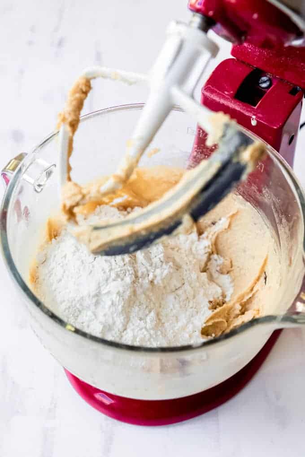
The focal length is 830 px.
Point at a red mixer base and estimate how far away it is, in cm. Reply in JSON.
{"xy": [171, 405], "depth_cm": 69.3}
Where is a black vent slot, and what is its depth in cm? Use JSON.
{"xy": [251, 89], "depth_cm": 71.2}
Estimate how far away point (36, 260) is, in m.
0.72
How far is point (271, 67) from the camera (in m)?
0.69
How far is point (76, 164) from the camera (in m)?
0.77
